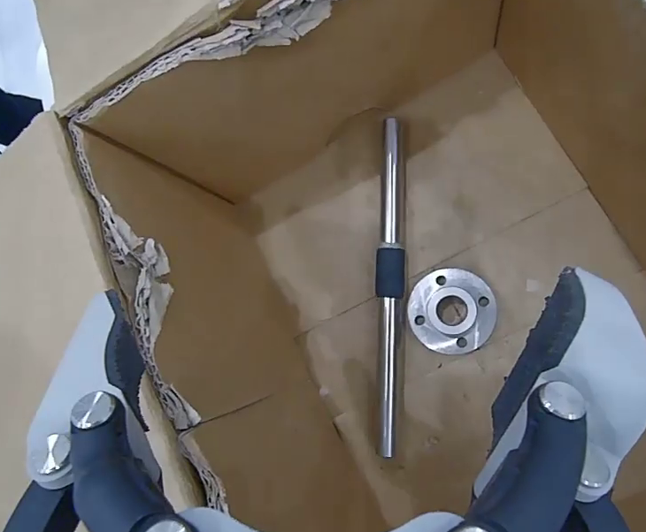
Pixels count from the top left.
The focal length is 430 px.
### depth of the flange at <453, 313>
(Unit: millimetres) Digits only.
299

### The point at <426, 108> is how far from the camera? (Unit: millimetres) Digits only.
322

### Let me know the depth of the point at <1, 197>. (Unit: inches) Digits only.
8

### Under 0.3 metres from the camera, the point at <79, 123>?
yes

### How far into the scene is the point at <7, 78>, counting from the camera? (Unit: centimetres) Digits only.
139

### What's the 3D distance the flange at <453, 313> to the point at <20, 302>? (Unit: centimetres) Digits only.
25

